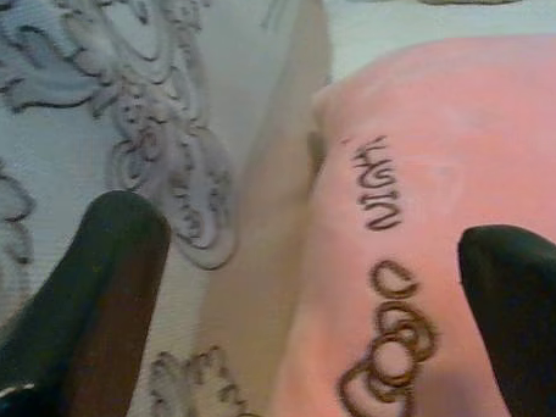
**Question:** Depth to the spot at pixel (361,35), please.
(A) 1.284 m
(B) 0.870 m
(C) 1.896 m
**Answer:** (B)

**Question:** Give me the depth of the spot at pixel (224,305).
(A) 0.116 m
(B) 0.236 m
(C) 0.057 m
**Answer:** (B)

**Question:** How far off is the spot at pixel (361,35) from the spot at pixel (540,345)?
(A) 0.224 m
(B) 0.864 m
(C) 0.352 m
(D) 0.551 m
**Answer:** (B)

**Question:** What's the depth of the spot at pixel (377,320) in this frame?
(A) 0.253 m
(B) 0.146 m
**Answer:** (B)

